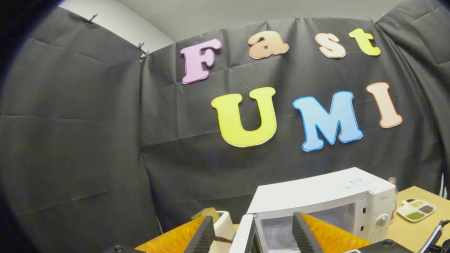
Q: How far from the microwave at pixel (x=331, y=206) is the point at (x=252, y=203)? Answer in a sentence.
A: The direct distance between the point at (x=252, y=203) and the microwave at pixel (x=331, y=206) works out to 24.8 cm.
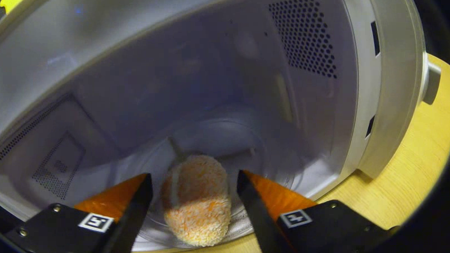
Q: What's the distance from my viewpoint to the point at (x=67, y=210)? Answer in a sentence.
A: The camera sees the point at (x=67, y=210) at a depth of 5.5 cm.
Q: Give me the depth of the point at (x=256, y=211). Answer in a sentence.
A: Measured from the camera, the point at (x=256, y=211) is 10.4 cm away.
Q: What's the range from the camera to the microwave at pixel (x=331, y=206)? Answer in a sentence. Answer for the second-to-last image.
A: Looking through the camera, the microwave at pixel (x=331, y=206) is about 35.0 cm away.
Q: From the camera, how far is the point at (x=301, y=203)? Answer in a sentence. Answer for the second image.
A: The point at (x=301, y=203) appears at a camera distance of 9.4 cm.
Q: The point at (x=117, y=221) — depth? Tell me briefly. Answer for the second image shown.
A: The point at (x=117, y=221) is at a depth of 6.8 cm.
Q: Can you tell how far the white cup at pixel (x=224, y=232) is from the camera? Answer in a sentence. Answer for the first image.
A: The white cup at pixel (x=224, y=232) appears at a camera distance of 56.8 cm.
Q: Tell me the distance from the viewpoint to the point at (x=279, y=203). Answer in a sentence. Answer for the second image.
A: The z-distance from the camera to the point at (x=279, y=203) is 9.7 cm.
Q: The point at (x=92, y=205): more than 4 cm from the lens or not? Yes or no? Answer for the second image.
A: yes
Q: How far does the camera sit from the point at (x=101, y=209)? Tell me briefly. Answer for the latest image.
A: The depth of the point at (x=101, y=209) is 7.4 cm.
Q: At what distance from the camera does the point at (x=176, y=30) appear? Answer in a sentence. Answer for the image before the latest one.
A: The distance between the lens and the point at (x=176, y=30) is 229.4 cm.
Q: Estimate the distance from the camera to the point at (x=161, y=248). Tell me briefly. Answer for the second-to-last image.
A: The point at (x=161, y=248) is at a depth of 7.9 cm.
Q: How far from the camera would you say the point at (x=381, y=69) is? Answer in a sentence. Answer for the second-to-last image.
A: Seen from the camera, the point at (x=381, y=69) lies at a depth of 75.1 cm.
